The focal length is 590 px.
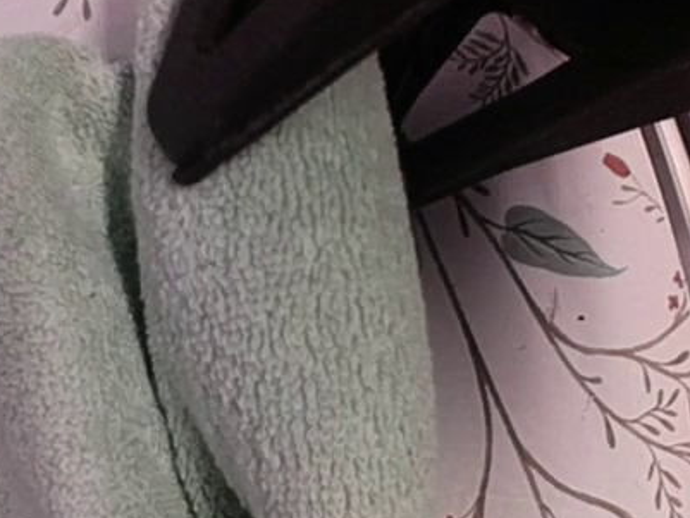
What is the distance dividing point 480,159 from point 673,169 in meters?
0.09

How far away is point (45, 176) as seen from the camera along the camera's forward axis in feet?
0.31

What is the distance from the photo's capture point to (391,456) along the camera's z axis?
0.07 meters

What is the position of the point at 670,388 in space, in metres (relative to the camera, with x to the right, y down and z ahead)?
(0.080, 0.031, 0.127)

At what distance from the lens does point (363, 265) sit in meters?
0.08

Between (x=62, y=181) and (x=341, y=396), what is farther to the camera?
(x=62, y=181)

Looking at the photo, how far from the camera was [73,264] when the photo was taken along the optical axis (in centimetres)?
9.0

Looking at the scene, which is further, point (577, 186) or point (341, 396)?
point (577, 186)

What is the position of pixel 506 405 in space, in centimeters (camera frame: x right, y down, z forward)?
(3.4, 3.1, 11.9)

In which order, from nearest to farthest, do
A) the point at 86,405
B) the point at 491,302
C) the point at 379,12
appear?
the point at 379,12 → the point at 86,405 → the point at 491,302

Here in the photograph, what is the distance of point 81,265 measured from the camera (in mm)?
91

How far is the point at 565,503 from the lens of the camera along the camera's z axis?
115 millimetres

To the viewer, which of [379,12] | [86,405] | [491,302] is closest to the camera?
[379,12]

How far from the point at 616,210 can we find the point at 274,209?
98 millimetres

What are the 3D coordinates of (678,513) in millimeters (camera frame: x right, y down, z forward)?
(82, 62, 119)

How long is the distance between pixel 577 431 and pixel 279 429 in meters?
0.08

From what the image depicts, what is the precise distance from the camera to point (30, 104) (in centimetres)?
9.8

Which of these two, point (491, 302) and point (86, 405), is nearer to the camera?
point (86, 405)

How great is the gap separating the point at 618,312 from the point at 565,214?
2.7 cm

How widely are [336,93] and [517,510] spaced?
91 millimetres

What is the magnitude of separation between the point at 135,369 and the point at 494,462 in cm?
7.4

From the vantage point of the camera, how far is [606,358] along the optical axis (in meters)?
0.13

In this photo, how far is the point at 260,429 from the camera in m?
0.07
